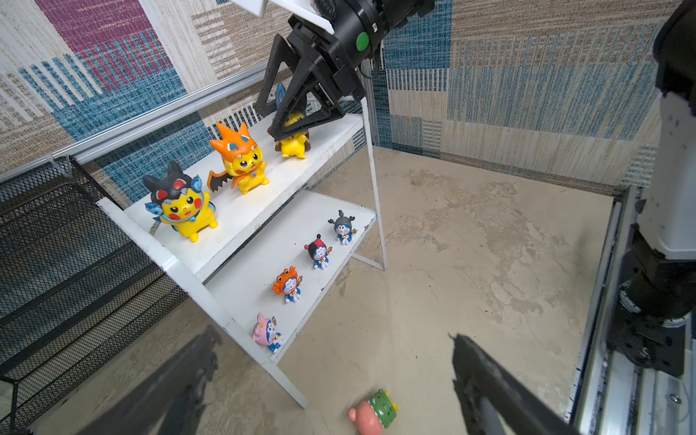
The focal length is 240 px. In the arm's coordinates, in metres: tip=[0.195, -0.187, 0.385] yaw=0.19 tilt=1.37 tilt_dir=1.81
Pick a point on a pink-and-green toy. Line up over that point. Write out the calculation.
Pink-and-green toy: at (373, 415)
Spot straight below the gripper: below the image
Gap right in the image ≈ -0.023 m
Gap up in the image ≈ 0.058 m
Image right, in the arm's axes = (cos(yaw), sin(yaw)) = (cos(0.19), sin(0.19)) = (0.982, 0.189)
Image up, in the arm's axes = (-sin(yaw), cos(yaw)) = (-0.189, 0.982)
Move = gap right × image right + gap up × image up = -0.023 × (0.982, 0.189) + 0.058 × (-0.189, 0.982) = (-0.034, 0.053) m
New position = tip + move = (0.195, -0.187) + (-0.034, 0.053) = (0.161, -0.134) m
Distance to move = √((-0.034)² + 0.053²) = 0.063 m
Lined up already (within 0.02 m)? 0.063 ≥ 0.02, so no
